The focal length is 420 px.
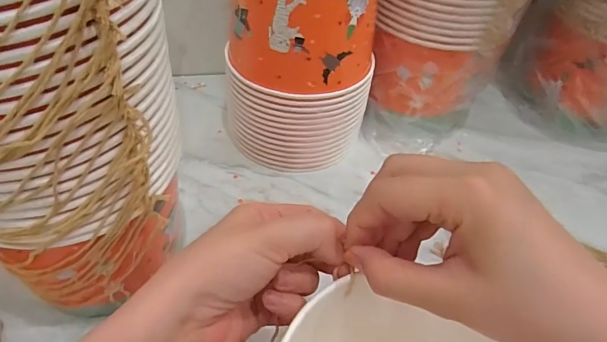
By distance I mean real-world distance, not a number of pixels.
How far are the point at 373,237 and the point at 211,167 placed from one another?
0.271 metres

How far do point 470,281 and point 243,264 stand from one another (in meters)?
0.107

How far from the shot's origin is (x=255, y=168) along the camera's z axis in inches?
18.88

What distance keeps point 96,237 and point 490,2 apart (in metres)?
0.398

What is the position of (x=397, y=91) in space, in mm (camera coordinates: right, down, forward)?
(107, -94, 493)

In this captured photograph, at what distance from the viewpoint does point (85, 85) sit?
181 mm

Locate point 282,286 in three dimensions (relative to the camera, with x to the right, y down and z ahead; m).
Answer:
(-0.014, 0.068, 0.250)

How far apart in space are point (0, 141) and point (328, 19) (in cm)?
27.1

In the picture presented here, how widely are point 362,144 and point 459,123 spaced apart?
136 millimetres

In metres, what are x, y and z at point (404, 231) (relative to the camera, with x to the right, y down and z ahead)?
(0.059, 0.036, 0.257)

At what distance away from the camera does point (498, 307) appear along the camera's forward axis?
0.196m

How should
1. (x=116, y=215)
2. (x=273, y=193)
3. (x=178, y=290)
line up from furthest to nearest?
(x=273, y=193) → (x=116, y=215) → (x=178, y=290)

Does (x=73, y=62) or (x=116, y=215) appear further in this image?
(x=116, y=215)

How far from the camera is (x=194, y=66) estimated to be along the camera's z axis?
577 mm

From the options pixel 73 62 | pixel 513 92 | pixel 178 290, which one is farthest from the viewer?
pixel 513 92

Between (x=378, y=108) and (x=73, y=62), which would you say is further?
(x=378, y=108)

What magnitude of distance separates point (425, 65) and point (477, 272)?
1.025 feet

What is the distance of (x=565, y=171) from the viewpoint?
517 mm

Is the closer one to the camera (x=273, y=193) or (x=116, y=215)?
(x=116, y=215)

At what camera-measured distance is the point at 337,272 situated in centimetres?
25.2

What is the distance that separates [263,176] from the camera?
472mm

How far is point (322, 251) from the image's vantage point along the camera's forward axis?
23.7 cm

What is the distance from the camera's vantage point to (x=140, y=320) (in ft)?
0.661
